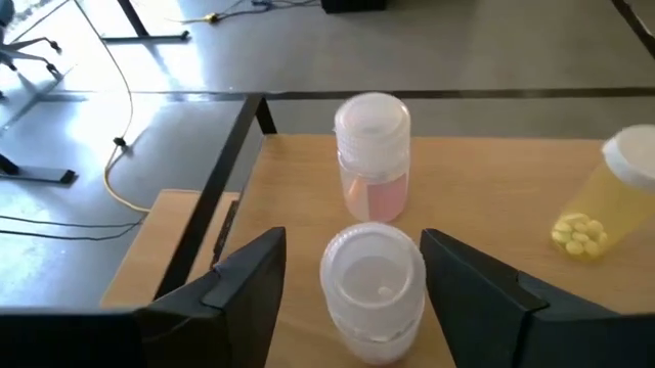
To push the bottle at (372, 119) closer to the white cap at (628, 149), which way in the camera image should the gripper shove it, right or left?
right
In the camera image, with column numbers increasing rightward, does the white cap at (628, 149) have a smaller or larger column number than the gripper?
larger
